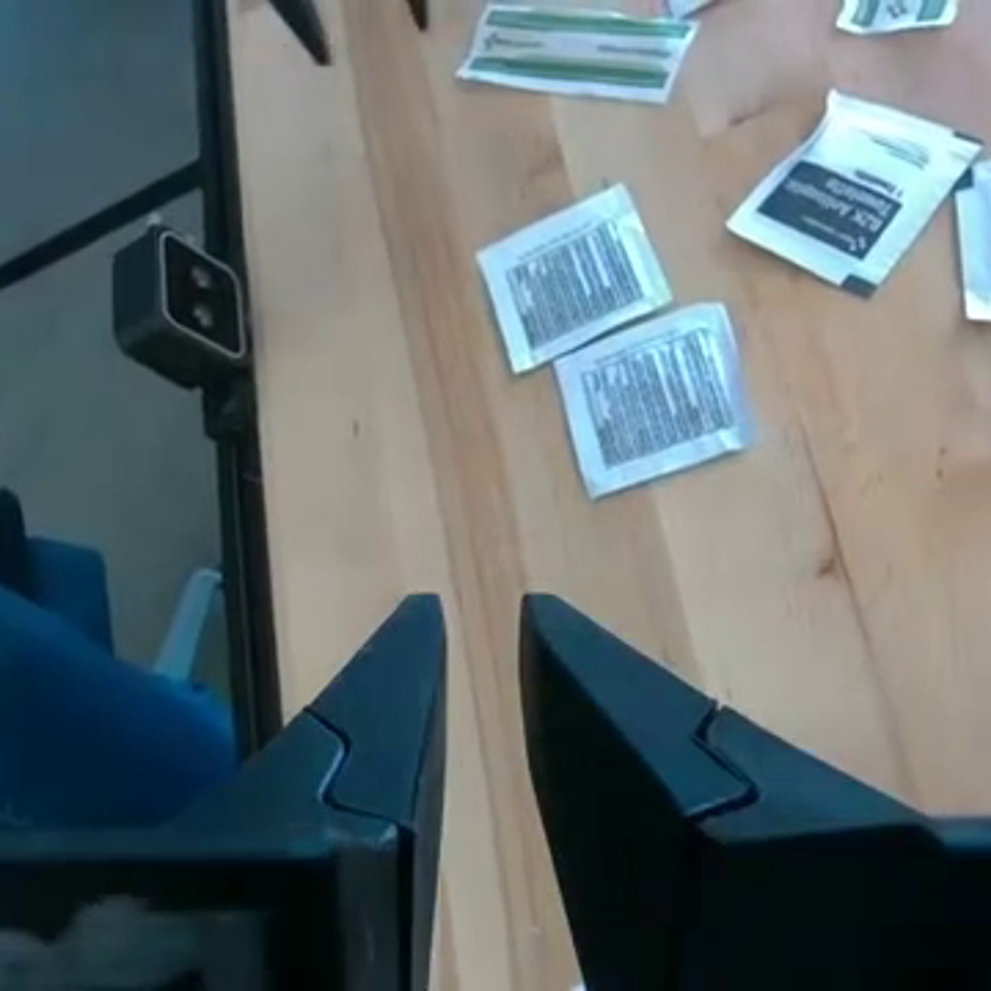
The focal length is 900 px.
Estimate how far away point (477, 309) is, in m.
0.32
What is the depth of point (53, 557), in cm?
83.8
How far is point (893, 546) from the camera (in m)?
0.24
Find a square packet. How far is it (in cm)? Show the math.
Position in the image: (838, 210)
Edge pixels: (798, 263), (907, 113)
Size in pixels = √((907 - 798)² + (263 - 113)²) = 185 px
Actual size ≈ 5.6 cm
Distance from the camera = focal length × actual size / size in pixels = 900 × 5.6 / 185 = 27.2 cm
